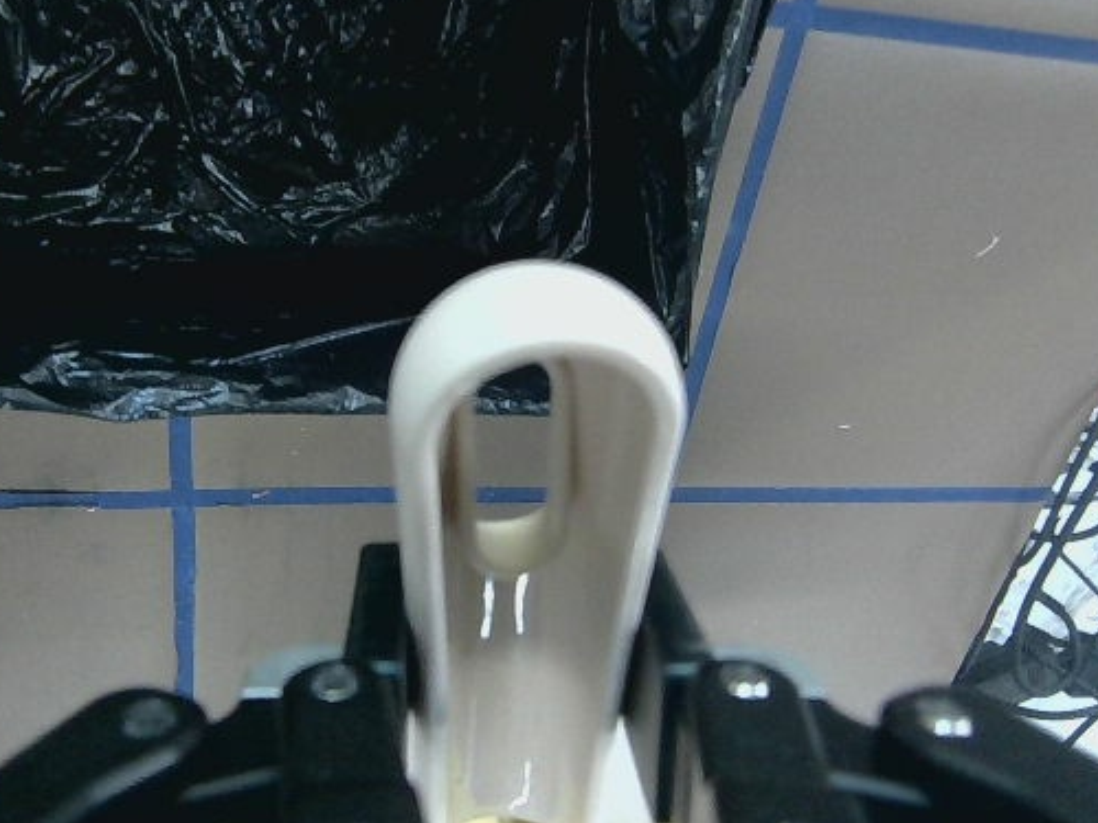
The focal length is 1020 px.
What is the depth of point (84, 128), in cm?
37.6
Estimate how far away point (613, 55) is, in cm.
38.0
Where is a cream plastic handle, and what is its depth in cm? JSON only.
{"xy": [523, 606], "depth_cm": 15.7}
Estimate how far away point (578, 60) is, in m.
0.38
